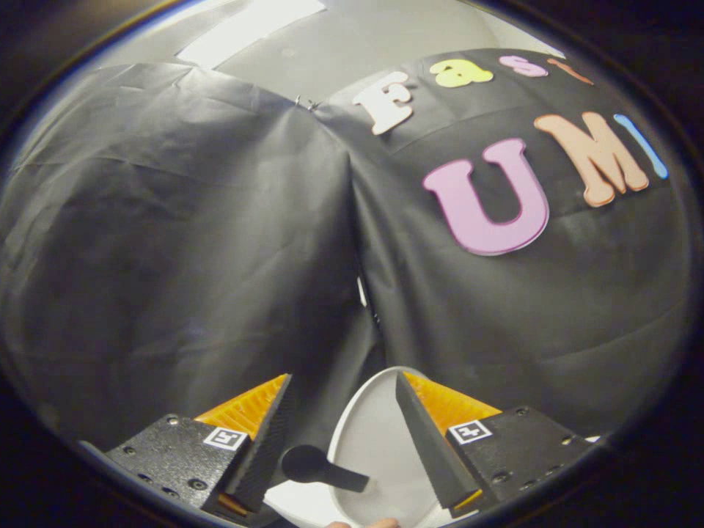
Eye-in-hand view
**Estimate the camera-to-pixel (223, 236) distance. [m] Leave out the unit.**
0.39

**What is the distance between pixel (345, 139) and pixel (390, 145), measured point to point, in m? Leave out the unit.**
0.27

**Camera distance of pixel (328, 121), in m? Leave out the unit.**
0.99

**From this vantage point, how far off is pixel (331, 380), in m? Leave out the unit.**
0.38

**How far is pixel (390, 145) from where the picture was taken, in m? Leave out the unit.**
0.72

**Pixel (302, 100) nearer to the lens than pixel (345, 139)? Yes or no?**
No.

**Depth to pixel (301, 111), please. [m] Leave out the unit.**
1.00

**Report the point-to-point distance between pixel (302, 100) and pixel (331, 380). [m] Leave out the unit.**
1.68

